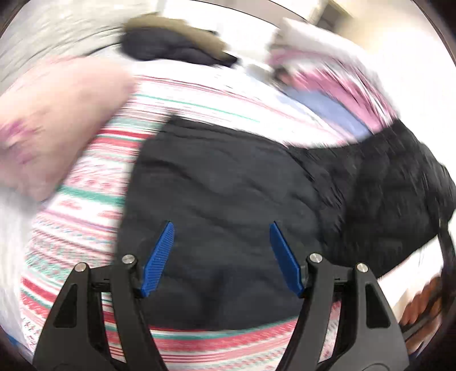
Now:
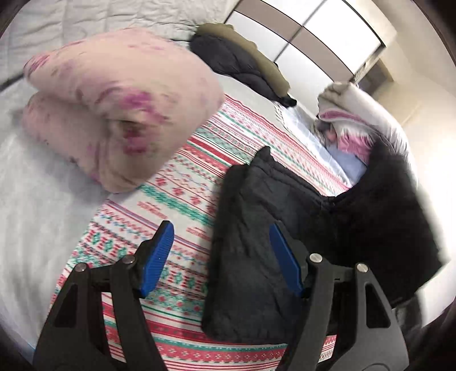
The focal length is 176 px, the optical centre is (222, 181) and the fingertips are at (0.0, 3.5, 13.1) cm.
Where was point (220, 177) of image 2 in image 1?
[134, 156]
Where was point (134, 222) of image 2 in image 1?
[66, 222]
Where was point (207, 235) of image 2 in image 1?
[120, 215]
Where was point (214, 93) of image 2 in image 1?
[107, 84]
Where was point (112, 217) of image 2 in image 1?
[46, 221]
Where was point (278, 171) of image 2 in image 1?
[191, 129]
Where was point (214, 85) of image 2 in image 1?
[108, 77]
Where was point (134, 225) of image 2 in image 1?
[67, 225]
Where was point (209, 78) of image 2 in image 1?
[98, 74]
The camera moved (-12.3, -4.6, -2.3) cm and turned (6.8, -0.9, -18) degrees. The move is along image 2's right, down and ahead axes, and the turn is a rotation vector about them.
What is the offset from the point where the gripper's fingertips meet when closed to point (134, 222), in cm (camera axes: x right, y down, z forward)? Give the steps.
Match in image 1: (66, 222)
Lens distortion: too large to triangulate
Depth ≈ 18.1 cm
Right of the camera ≈ -10.1 cm
Down from the camera ≈ 4.7 cm
Offset = (right, down, depth) - fingertips = (-10.1, 4.7, 18.1) - (0.0, 3.5, 13.1) = (-10.1, 1.2, 5.0) cm
Is that point where the fingertips would close? no
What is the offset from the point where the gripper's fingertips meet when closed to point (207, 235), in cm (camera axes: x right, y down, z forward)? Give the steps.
Match in image 1: (120, 215)
Lens distortion: too large to triangulate
Depth ≈ 22.3 cm
Right of the camera ≈ -2.0 cm
Down from the camera ≈ 7.0 cm
Offset = (right, down, depth) - fingertips = (-2.0, 7.0, 22.3) - (0.0, 3.5, 13.1) = (-2.0, 3.5, 9.2) cm
Is that point where the fingertips would close? no
